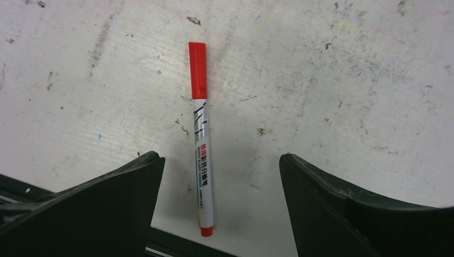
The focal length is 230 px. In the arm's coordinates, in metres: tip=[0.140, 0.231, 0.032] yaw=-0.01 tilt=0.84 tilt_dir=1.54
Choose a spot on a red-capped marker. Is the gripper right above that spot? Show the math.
Red-capped marker: at (202, 144)
Where the gripper would land: (220, 151)
Gap right in the picture ≈ -0.013 m
Gap up in the picture ≈ 0.005 m
Picture right, in the arm's axes = (cos(yaw), sin(yaw)) = (cos(-0.01), sin(-0.01)) = (1.000, -0.010)
Picture up, in the arm's axes = (-sin(yaw), cos(yaw)) = (0.010, 1.000)
Move = gap right × picture right + gap up × picture up = -0.013 × (1.000, -0.010) + 0.005 × (0.010, 1.000) = (-0.013, 0.005) m
Goal = tip + move = (0.140, 0.231) + (-0.013, 0.005) = (0.127, 0.236) m
Distance to move = √((-0.013)² + 0.005²) = 0.014 m
Lined up (within 0.02 m)? 0.014 < 0.02, so yes
